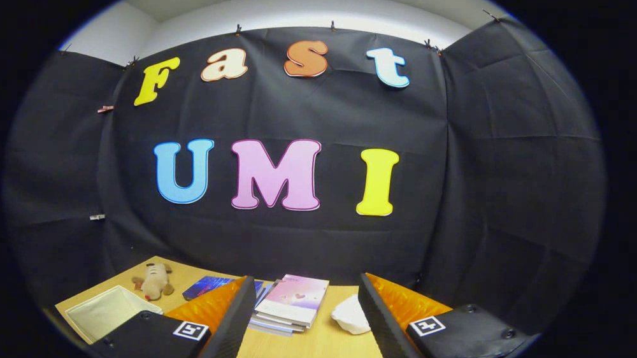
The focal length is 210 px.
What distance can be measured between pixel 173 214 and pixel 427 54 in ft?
5.372

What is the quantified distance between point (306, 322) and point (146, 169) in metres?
1.033

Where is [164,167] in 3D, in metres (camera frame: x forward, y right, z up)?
(0.785, -0.713, 0.080)

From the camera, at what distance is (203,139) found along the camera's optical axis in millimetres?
791

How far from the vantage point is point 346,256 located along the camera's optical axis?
0.835 metres

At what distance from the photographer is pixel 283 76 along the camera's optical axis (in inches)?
31.65

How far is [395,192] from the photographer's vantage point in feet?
2.783

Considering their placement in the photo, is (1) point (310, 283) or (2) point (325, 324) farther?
(1) point (310, 283)

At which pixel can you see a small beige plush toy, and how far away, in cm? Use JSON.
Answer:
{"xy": [155, 281], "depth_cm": 49.2}

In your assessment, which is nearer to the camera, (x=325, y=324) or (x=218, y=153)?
(x=325, y=324)

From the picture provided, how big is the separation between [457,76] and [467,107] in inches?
8.91

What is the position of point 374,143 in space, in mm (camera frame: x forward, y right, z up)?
(837, 234, 170)

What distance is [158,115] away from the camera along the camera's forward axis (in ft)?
2.544

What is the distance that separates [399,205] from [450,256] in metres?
0.380

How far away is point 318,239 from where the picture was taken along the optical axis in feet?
2.708

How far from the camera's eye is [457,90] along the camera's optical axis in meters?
0.786

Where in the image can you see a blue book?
(207, 286)

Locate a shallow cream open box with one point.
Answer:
[105,311]

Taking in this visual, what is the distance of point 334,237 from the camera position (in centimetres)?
83.0

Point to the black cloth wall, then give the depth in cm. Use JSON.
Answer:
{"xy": [278, 237], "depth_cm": 81.6}

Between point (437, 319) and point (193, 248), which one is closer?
point (437, 319)
